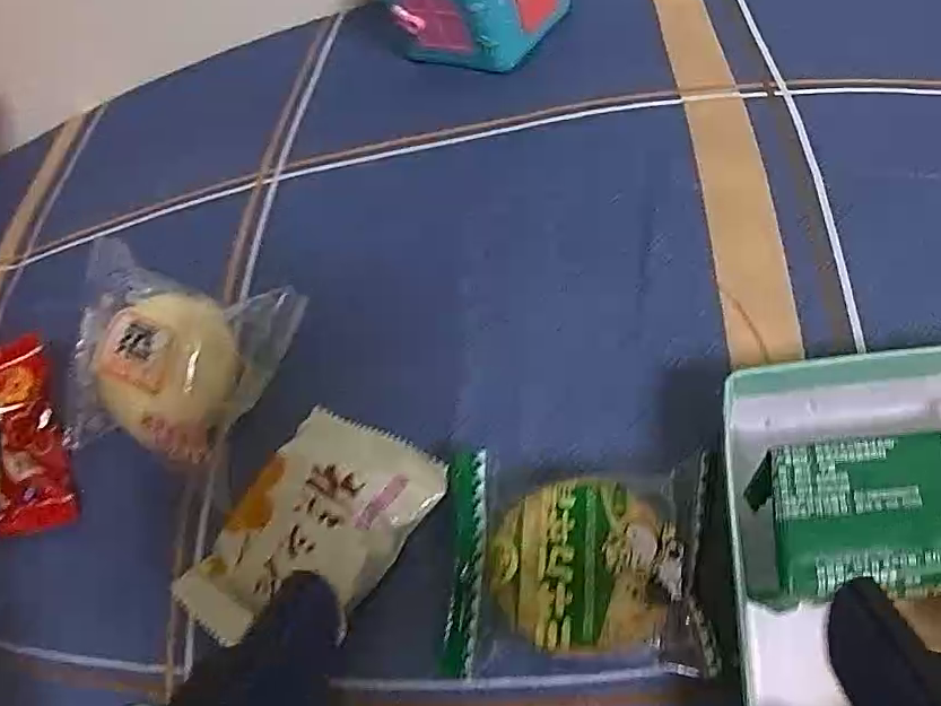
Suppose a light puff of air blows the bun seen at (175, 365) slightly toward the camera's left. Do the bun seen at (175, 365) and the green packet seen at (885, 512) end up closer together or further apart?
Further apart
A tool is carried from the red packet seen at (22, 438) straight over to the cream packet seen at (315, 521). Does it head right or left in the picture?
Right
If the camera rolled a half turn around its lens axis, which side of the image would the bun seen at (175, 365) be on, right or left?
Right
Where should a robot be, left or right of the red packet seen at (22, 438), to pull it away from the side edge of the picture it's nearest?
Right
